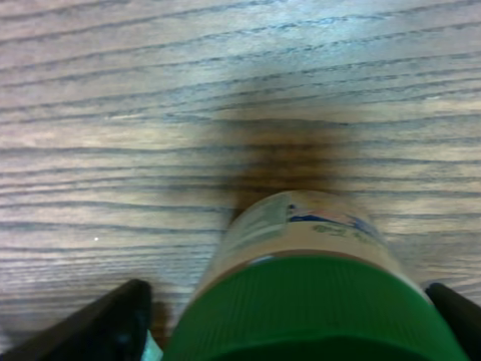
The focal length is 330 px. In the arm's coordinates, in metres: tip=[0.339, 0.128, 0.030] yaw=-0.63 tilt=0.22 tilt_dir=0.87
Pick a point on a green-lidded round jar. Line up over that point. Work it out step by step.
Green-lidded round jar: pixel (306, 296)
Going straight down, the gripper lands at: (287, 246)
Error right in the picture ≈ 0.004 m
Error up in the picture ≈ 0.019 m (measured parallel to the ground, though from here the point appears below the landing spot)
Picture right, in the arm's axes = (cos(yaw), sin(yaw)) = (cos(-0.63), sin(-0.63)) = (0.808, -0.589)
Picture up, in the arm's axes = (-sin(yaw), cos(yaw)) = (0.589, 0.808)
Move = error right × picture right + error up × picture up = 0.004 × (0.808, -0.589) + 0.019 × (0.589, 0.808) = (0.014, 0.013) m
Goal = tip + move = (0.339, 0.128) + (0.014, 0.013) = (0.353, 0.141) m
Length of the move = √(0.014² + 0.013²) = 0.019 m
Lined up to begin with (within 0.02 m)? 0.019 < 0.02, so yes
